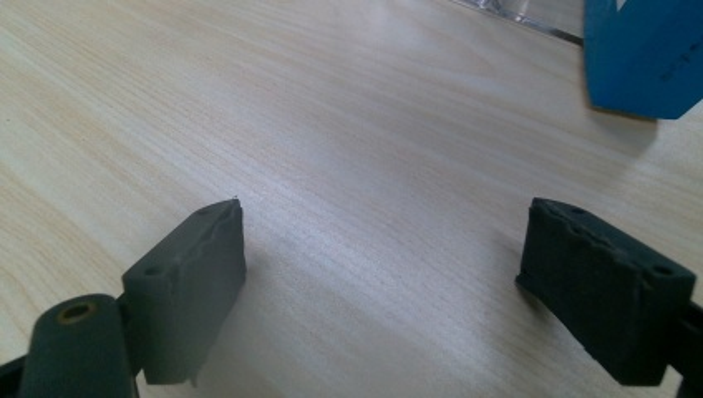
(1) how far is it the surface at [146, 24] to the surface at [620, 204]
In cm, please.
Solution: Roughly 19.9 cm
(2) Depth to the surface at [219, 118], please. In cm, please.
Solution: Roughly 13.2 cm
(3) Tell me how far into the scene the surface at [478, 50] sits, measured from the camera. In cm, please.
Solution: Roughly 14.6 cm
